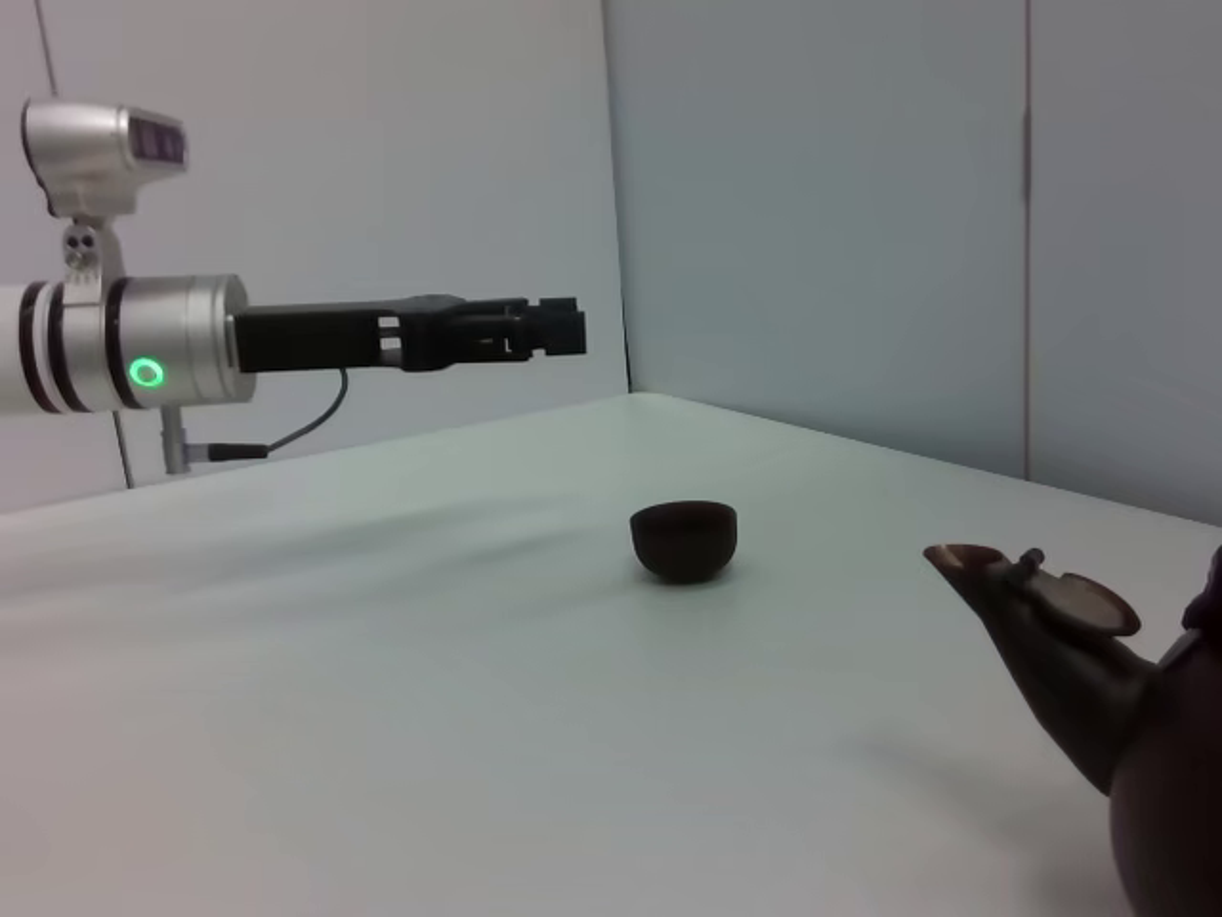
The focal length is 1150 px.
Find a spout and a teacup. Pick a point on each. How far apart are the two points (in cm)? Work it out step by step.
Spout: pixel (1043, 610), depth: about 27.5 cm
Teacup: pixel (684, 541), depth: about 52.7 cm
Gap across the image: about 7.1 cm
Depth gap = 52.7 - 27.5 = 25.2 cm
Straight-line distance = sqrt(gap across the image^2 + depth gap^2) = sqrt(7.1^2 + 25.2^2) = 26.2 cm
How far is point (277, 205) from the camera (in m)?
0.798
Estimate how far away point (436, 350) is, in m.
0.534
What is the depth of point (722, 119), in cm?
82.8
